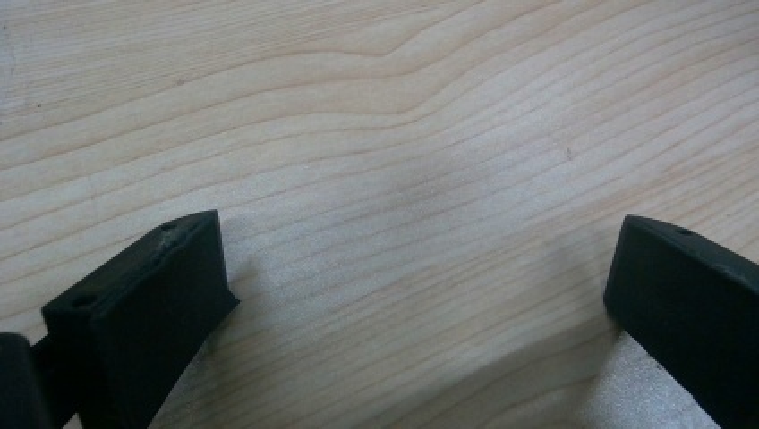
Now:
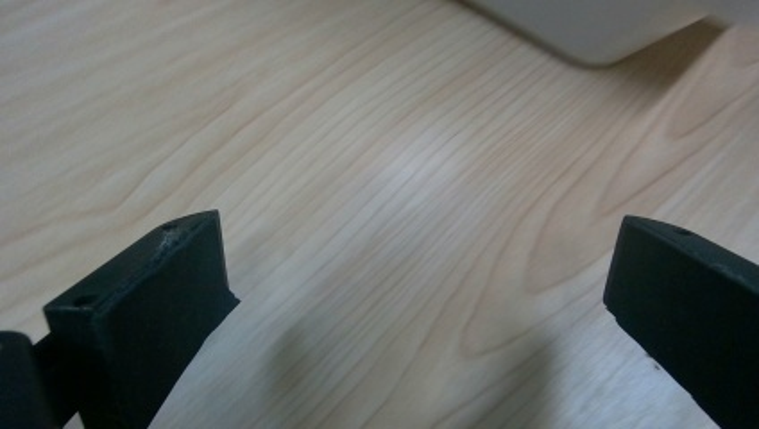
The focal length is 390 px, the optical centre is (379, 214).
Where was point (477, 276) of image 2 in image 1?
out of view
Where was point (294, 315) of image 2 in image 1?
[570, 222]
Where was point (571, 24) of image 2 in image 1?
out of view
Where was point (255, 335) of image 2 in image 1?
[525, 227]
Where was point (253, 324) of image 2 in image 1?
[524, 216]
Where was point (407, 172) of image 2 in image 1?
[711, 114]
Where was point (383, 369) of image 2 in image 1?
hidden
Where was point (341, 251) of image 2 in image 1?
[626, 173]
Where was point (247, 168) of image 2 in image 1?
[525, 58]
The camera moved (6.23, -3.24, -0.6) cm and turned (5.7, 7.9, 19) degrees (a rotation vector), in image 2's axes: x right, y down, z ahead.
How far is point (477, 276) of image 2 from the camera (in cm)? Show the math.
In image 1: out of view, so can't triangulate
Estimated depth ≈ 12.2 cm
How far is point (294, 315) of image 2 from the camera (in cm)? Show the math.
In image 1: (570, 222)
Lens distortion: small
With the camera's turn undone = (570, 222) rotated by (-5.7, -7.9, -19) degrees = (507, 208)
Parallax in x = 507 - 294 = 213 px
Pixels from centre = 507 - 379 = 128 px
Depth = (focal length * move right - pixels from centre * move ahead) / parallax = (390 * 6.23 - 128 * (-0.6)) / 213 = (2429.7 - (-76.8)) / 213 = 2506.5 / 213 = 11.8 cm
